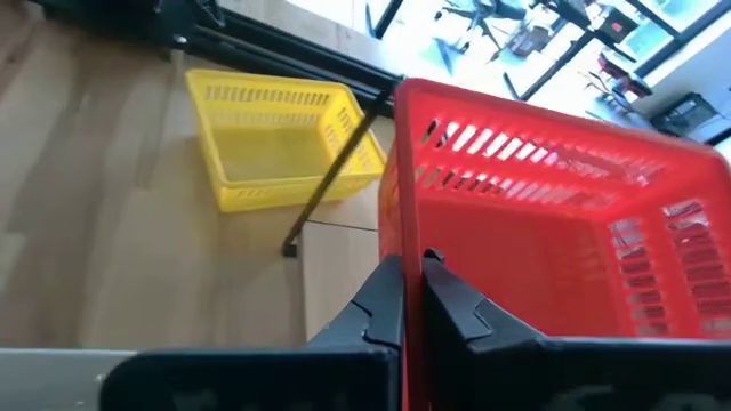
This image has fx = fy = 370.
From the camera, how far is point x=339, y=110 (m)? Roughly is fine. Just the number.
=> 0.40
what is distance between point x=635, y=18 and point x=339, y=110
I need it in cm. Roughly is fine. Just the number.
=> 281
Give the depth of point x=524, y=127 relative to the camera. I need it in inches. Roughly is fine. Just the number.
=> 7
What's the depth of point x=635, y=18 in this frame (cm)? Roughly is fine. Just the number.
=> 233
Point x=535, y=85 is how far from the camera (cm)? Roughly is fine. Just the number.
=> 324
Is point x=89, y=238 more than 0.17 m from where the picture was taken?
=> yep
